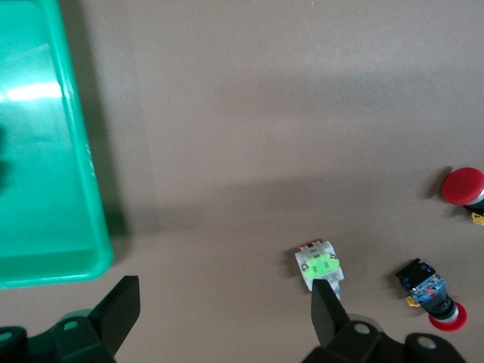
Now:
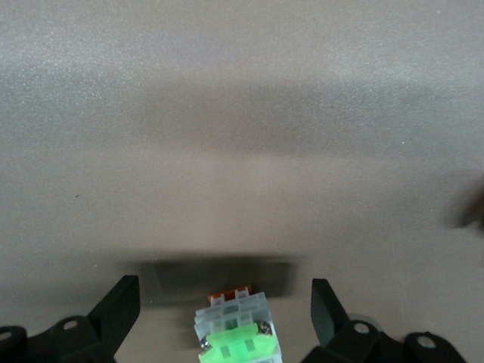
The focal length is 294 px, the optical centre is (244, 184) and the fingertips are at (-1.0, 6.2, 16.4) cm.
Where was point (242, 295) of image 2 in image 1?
[317, 243]
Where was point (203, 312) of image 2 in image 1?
[298, 253]
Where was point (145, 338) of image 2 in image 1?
[267, 272]
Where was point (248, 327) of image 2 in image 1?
[325, 255]
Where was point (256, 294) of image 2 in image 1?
[324, 242]
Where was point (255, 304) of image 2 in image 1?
[325, 246]
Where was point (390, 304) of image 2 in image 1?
[392, 238]
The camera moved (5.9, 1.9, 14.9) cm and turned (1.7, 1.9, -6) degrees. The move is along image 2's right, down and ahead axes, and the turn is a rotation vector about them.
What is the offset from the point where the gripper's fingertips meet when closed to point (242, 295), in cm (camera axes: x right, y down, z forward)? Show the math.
Same point in image 1: (317, 243)
Lens distortion: small
Corrected for the turn = (317, 243) rotated by (-1.7, -1.9, 6) degrees = (300, 258)
Parallax in x = 300 - 242 = 58 px
Pixels from centre = 300 - 244 = 56 px
Depth = (focal length · move right - pixels from centre · move ahead) / parallax = (294 · 5.9 - 56 · 14.9) / 58 = (1734.6 - 834.4) / 58 = 900.2 / 58 = 15.5 cm
Right of the camera = (x - centre x) · depth / focal length = (242 - 244) · 15.5 / 294 = -0.1 cm
Down from the camera = (y - centre y) · depth / focal length = (295 - 184) · 15.5 / 294 = 5.9 cm
From the fingertips = (right, down, depth) - fingertips = (-0.1, 5.9, 15.5) - (-1.0, 6.2, 16.4) = (0.9, -0.3, -0.9) cm
If I closed now, would that point be between the fingertips? yes
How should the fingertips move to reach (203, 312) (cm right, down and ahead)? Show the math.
Same point in image 1: (298, 253)
Lens distortion: small
Corrected for the turn = (298, 253) rotated by (-1.7, -1.9, 6) degrees = (280, 267)
Parallax in x = 280 - 203 = 77 px
Pixels from centre = 280 - 244 = 36 px
Depth = (focal length · move right - pixels from centre · move ahead) / parallax = (294 · 5.9 - 36 · 14.9) / 77 = (1734.6 - 536.4) / 77 = 1198.2 / 77 = 15.6 cm
Right of the camera = (x - centre x) · depth / focal length = (203 - 244) · 15.6 / 294 = -2.2 cm
Down from the camera = (y - centre y) · depth / focal length = (312 - 184) · 15.6 / 294 = 6.8 cm
From the fingertips = (right, down, depth) - fingertips = (-2.2, 6.8, 15.6) - (-1.0, 6.2, 16.4) = (-1.2, 0.6, -0.8) cm
If I closed now, would that point be between the fingertips? yes
